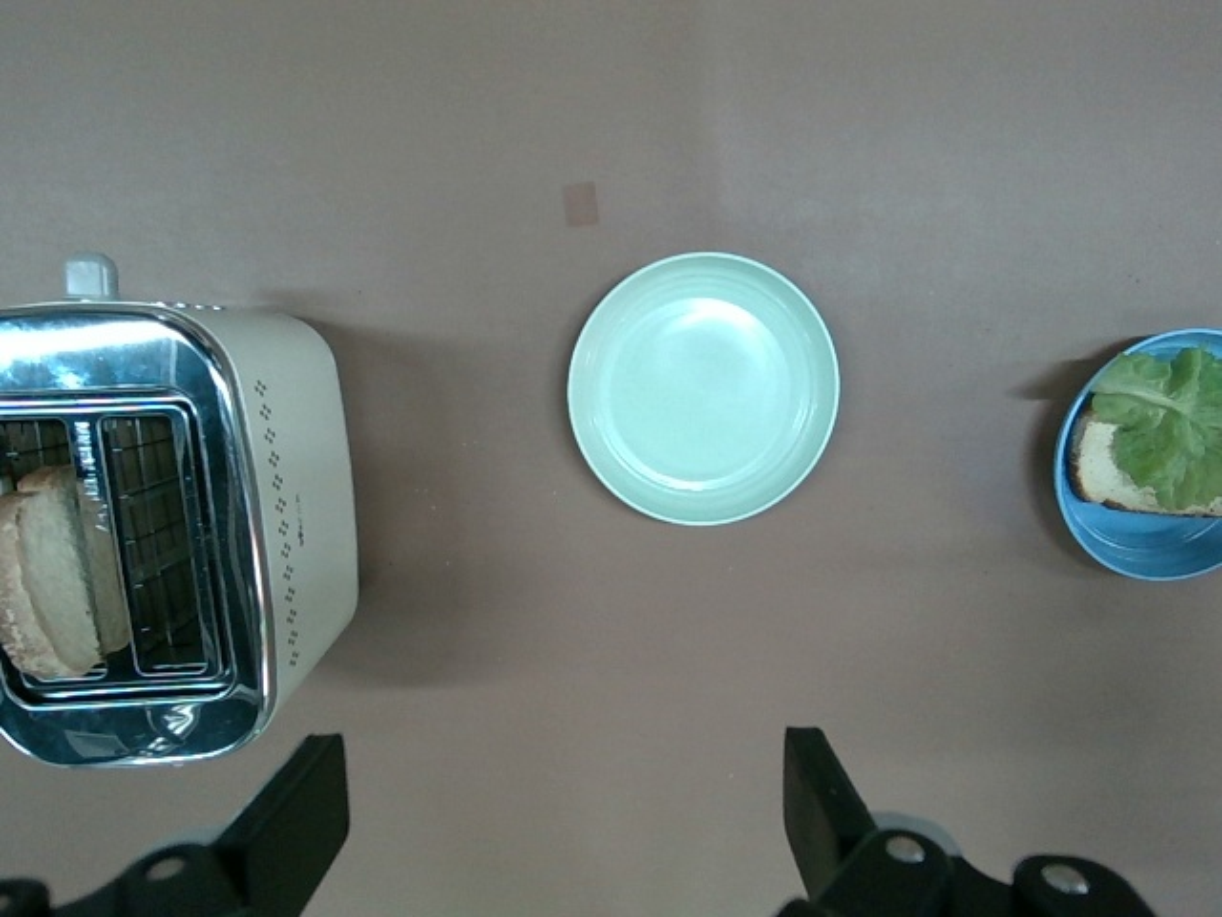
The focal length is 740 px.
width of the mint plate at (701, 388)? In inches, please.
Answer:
7.9 in, roughly.
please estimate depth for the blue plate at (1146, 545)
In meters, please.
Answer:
It's 0.598 m away.
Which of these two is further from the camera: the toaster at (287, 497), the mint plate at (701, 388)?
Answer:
I think the mint plate.
